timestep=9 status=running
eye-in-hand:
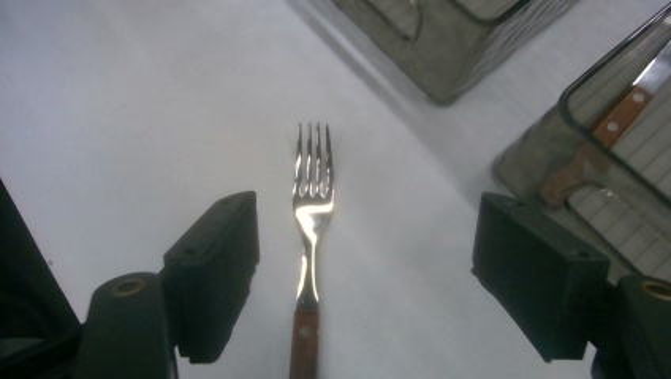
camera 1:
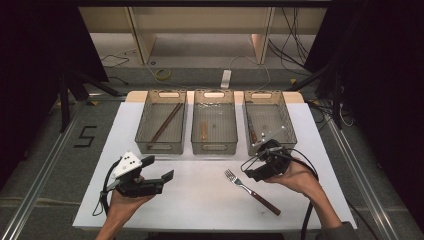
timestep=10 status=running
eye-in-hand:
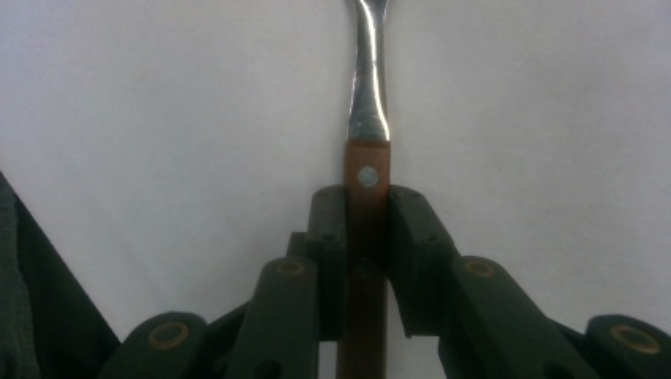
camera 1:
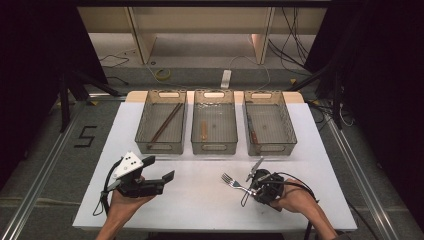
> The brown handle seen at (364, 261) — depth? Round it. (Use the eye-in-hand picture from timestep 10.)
9 centimetres.
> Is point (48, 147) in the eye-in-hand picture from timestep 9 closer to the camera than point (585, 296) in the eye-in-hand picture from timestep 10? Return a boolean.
False
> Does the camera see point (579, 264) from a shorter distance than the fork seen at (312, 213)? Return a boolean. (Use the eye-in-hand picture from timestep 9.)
True
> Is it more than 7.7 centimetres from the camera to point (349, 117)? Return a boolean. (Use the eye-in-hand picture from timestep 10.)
True
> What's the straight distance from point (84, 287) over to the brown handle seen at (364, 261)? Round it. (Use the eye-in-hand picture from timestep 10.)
10 centimetres.
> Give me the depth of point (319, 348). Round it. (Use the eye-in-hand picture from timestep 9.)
19 centimetres.
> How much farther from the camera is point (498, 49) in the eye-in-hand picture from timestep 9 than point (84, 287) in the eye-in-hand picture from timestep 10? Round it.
7 centimetres.
